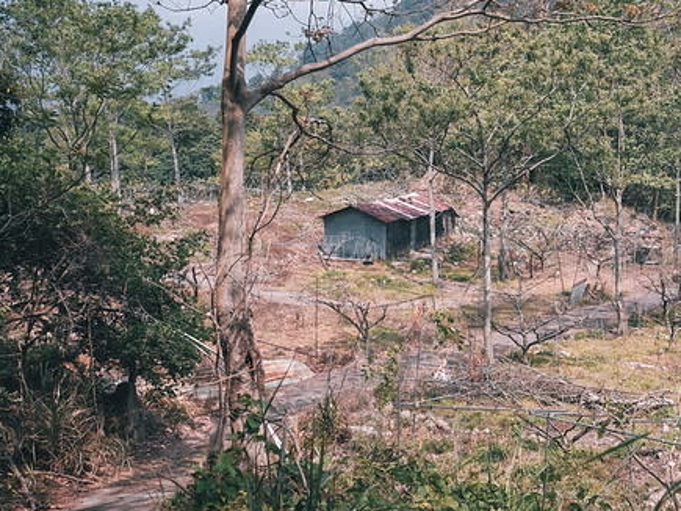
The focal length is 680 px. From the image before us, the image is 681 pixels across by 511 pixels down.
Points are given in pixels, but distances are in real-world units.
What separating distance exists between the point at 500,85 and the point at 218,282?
48.4 feet

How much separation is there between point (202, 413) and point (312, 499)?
987 cm

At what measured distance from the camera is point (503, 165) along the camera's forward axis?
20.5 m

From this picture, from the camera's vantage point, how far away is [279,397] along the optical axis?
41.0 feet

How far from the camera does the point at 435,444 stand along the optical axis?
805 cm

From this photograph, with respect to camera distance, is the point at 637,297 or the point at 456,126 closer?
the point at 456,126

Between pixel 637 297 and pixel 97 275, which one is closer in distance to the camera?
pixel 97 275

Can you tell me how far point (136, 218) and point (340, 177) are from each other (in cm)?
333

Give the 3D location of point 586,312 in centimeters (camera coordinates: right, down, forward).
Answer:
(918, 213, 2429)

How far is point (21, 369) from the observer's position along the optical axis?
25.1ft

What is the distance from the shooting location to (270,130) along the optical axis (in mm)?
35640

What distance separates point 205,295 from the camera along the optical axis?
19.4 meters

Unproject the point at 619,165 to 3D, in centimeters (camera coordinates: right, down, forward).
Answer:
(920, -298, 2143)

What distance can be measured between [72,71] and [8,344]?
27.8 meters

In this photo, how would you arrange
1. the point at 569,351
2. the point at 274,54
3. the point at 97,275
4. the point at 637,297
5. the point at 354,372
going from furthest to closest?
the point at 274,54
the point at 637,297
the point at 569,351
the point at 354,372
the point at 97,275

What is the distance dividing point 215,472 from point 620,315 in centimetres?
1811

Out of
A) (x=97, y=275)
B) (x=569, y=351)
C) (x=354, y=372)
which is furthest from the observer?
(x=569, y=351)

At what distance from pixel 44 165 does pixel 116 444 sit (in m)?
3.67

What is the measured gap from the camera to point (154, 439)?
995cm

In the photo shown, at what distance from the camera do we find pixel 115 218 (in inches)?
372

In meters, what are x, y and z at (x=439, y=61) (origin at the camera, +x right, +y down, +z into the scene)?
(3.85, -7.44, 25.91)

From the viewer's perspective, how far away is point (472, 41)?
25.7m
